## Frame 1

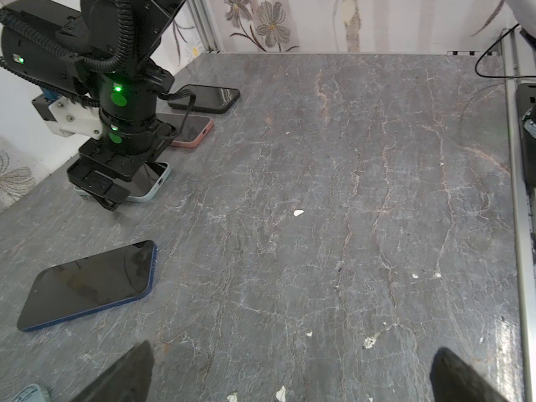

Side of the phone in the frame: left.
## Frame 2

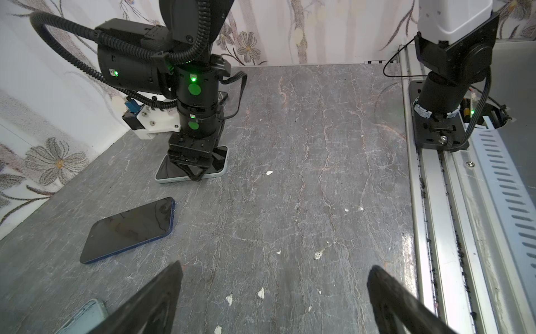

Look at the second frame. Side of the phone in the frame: left.
